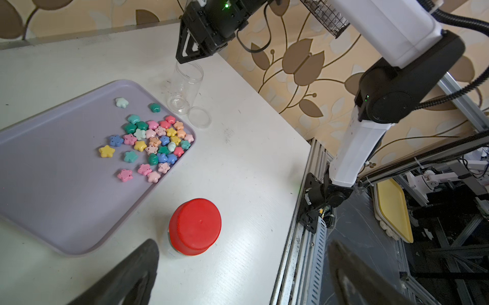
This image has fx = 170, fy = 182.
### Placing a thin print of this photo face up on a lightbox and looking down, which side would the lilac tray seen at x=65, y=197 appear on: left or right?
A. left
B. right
A

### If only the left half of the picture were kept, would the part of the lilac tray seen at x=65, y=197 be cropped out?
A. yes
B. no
B

